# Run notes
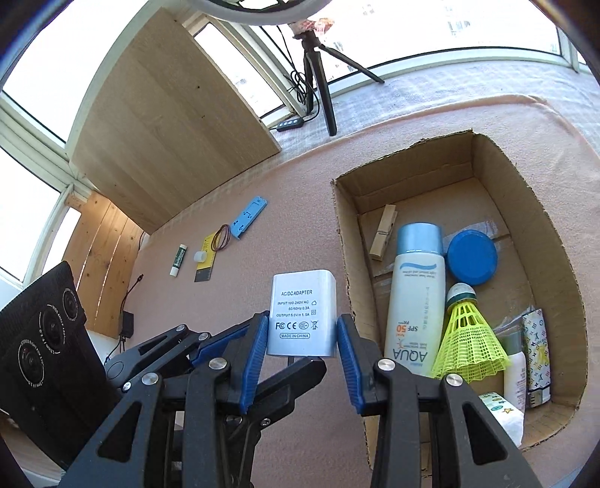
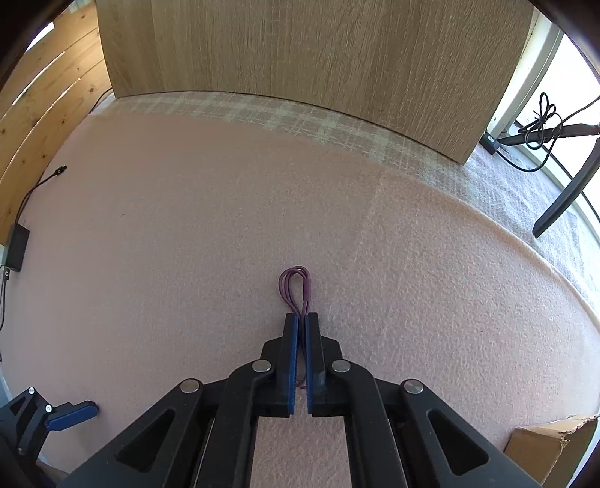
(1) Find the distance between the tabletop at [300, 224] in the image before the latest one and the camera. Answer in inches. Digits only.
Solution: 12.0
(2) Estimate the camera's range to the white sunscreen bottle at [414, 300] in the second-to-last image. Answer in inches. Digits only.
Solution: 6.4
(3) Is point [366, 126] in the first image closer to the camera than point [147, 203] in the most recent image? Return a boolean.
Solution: False
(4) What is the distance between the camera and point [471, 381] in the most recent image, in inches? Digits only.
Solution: 4.2
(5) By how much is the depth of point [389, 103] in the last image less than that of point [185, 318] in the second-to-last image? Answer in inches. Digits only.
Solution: 8.5
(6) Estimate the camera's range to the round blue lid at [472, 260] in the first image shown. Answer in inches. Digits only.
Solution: 6.2
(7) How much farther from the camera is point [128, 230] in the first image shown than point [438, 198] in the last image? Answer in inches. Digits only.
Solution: 20.1
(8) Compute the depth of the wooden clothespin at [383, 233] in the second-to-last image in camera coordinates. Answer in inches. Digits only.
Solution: 8.5
